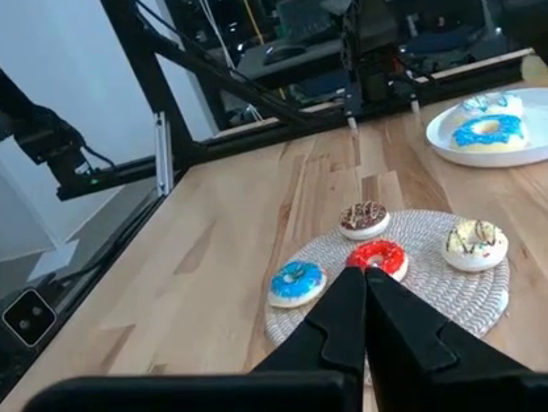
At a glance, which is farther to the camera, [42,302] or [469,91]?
[469,91]

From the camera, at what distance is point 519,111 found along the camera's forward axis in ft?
1.520

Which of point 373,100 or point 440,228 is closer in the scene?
point 440,228

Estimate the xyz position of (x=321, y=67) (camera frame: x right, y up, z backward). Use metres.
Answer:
(0.120, 0.340, -1.051)

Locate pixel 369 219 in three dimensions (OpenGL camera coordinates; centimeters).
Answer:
(8.9, -1.2, -38.5)

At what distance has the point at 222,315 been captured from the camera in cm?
37.3

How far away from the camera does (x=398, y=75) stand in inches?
27.23

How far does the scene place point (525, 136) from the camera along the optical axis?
42.5 cm

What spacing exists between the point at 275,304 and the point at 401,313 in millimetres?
270

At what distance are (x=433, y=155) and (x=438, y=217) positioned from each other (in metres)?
0.161

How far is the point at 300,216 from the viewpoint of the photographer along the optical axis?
49.2 cm

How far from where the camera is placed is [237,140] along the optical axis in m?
0.786

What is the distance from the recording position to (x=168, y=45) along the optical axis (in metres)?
0.725

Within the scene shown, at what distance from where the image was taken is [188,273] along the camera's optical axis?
467 mm

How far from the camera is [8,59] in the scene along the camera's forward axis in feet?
8.695

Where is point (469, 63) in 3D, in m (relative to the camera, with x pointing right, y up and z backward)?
(0.358, 0.260, -0.743)

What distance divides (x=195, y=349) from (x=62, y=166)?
634mm

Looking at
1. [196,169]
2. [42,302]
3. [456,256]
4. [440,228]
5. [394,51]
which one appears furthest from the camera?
[196,169]

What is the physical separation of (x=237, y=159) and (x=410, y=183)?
1.174ft

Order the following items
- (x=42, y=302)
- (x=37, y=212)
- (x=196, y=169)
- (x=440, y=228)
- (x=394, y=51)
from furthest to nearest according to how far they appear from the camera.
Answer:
(x=37, y=212), (x=196, y=169), (x=394, y=51), (x=42, y=302), (x=440, y=228)

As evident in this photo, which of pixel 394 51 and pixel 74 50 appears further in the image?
pixel 74 50

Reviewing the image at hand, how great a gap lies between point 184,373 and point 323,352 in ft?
0.971

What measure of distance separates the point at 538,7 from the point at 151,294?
1.356 feet
